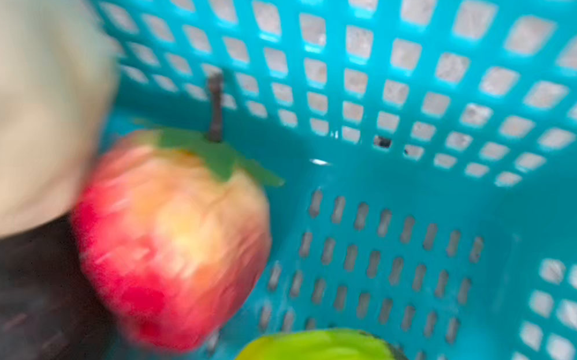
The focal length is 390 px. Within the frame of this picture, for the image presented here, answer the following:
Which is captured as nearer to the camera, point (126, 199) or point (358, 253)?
point (126, 199)

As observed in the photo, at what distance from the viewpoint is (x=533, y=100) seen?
0.315 ft

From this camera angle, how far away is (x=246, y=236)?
0.12 meters

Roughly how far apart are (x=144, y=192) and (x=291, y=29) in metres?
0.06

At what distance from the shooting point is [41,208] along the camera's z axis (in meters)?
0.11

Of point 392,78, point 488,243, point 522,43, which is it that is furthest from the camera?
point 488,243

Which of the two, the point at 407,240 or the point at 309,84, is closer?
the point at 309,84

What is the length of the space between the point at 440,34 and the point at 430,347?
108 millimetres

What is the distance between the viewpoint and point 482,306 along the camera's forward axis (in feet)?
0.46

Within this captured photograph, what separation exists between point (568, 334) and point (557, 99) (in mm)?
65

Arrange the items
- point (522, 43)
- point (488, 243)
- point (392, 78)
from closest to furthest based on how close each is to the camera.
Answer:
point (522, 43)
point (392, 78)
point (488, 243)

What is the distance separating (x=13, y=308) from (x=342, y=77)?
0.11 m

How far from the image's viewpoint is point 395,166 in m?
0.15

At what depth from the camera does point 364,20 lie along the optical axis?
9.5cm

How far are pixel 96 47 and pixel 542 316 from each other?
0.15 m

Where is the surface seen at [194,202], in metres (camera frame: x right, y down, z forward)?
(-0.026, 0.007, 0.117)

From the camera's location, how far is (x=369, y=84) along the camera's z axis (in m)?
0.11

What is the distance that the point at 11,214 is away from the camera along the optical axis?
0.10 metres

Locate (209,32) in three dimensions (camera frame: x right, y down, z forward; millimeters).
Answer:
(-20, -36, 120)

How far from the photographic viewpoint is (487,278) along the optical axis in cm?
14.0

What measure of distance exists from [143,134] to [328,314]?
0.09m

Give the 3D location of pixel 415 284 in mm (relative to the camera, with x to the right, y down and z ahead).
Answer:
(51, 39, 146)

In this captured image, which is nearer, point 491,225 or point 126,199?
point 126,199
